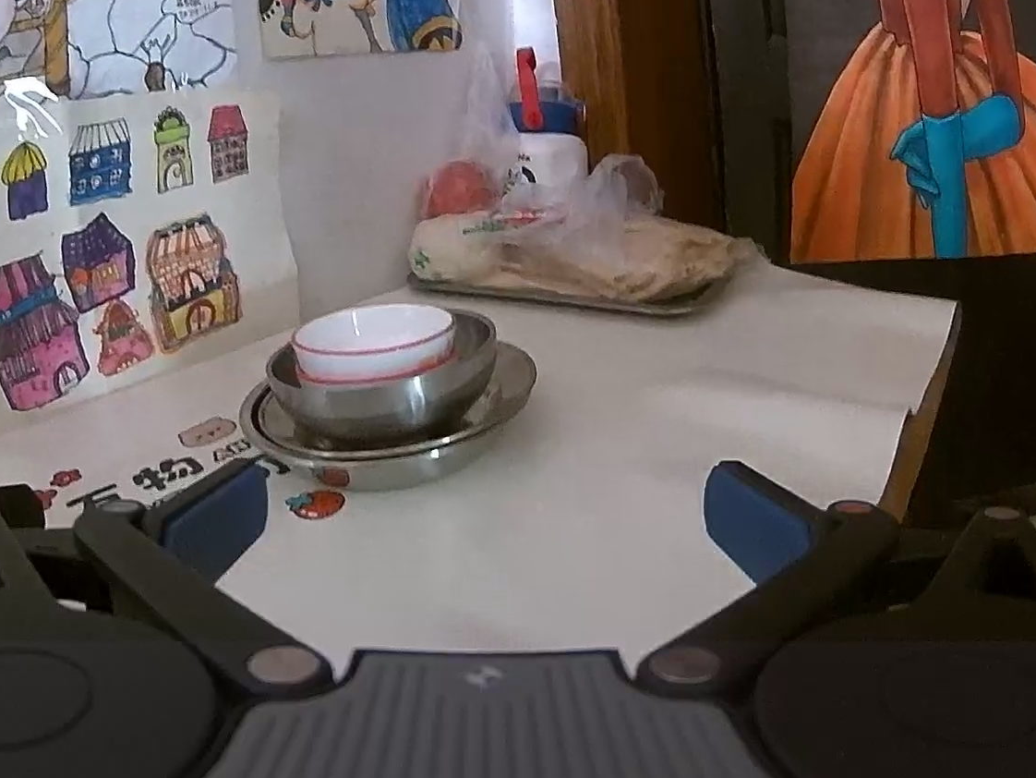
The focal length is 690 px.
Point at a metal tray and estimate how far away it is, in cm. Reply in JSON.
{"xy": [680, 306], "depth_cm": 51.3}
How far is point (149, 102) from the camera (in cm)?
47.6
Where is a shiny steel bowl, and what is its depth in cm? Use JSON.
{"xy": [413, 407], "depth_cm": 32.7}
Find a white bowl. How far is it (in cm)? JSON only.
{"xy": [346, 348], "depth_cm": 35.6}
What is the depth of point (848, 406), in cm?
34.7
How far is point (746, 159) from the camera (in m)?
0.881
